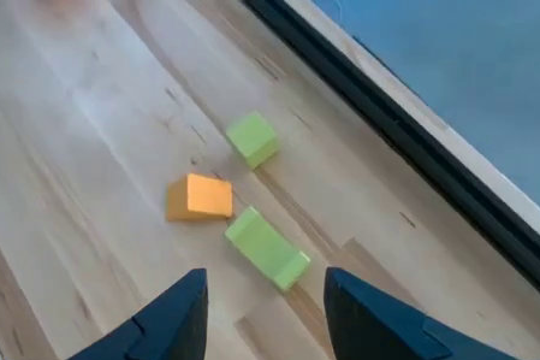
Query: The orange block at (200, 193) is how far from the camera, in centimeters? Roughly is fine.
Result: 31 cm.
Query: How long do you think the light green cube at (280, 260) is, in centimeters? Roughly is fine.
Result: 6 cm.
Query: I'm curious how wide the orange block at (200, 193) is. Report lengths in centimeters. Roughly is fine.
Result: 3 cm.
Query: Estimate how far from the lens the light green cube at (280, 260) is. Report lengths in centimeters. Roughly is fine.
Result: 29 cm.
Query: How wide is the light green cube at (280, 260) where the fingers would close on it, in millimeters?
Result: 30 mm.
